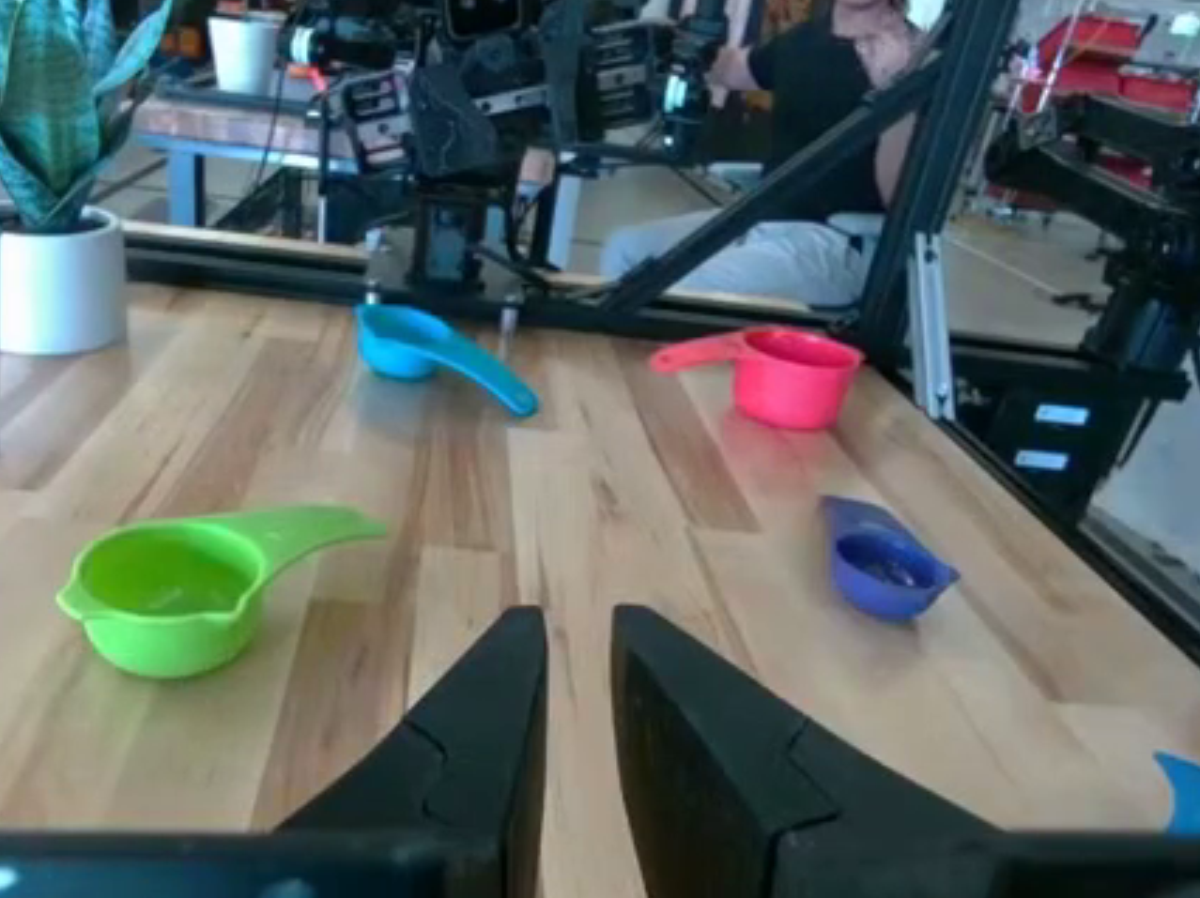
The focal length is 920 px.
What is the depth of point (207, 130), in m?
1.659
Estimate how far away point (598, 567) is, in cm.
42.8
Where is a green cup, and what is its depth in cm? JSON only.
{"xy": [170, 581], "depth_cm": 34.8}
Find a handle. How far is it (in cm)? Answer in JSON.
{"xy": [719, 347], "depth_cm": 61.8}
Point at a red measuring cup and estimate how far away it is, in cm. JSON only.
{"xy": [795, 372], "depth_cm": 58.8}
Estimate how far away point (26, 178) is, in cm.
52.7
